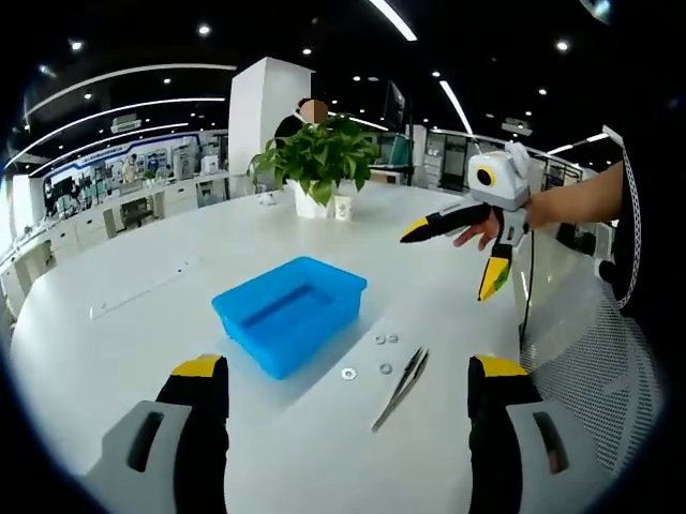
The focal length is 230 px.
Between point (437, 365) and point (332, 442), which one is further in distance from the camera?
point (437, 365)

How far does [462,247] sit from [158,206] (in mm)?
3294

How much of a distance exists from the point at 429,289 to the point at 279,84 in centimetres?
374.8

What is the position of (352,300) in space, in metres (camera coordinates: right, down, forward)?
(0.006, 0.053, 0.278)

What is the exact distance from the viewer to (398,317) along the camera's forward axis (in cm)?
30.8

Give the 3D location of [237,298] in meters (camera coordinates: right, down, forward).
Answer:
(-0.140, 0.052, 0.262)

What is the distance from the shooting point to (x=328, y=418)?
6.63 inches

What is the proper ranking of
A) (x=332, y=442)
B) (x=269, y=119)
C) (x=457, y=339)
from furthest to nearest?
(x=269, y=119), (x=457, y=339), (x=332, y=442)

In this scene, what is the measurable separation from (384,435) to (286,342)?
12.5cm

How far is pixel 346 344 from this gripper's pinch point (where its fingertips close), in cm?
15.1

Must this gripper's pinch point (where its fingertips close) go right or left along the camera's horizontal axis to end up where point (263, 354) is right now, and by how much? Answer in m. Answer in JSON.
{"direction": "left", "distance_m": 0.080}

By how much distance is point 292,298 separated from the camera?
33.0 cm

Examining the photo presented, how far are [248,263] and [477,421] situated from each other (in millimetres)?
449

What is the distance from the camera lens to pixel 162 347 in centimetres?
20.4

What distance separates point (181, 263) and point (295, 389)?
39.4cm

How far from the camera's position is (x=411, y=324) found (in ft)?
0.960

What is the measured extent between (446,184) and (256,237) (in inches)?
225.24

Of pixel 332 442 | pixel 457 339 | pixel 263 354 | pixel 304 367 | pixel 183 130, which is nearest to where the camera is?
pixel 332 442

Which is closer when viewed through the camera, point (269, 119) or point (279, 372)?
point (279, 372)

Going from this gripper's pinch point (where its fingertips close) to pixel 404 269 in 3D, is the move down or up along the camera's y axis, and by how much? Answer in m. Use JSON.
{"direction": "up", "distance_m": 0.035}

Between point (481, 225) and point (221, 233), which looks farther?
point (221, 233)

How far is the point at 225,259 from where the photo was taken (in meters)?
0.436

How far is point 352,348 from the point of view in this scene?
0.253 metres

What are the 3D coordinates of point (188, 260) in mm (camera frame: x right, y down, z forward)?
(-360, 7, 421)

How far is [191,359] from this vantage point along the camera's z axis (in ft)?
0.667

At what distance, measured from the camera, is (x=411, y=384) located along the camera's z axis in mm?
204

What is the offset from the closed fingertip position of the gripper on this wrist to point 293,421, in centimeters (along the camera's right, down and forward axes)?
(-5.3, 9.0, 4.6)
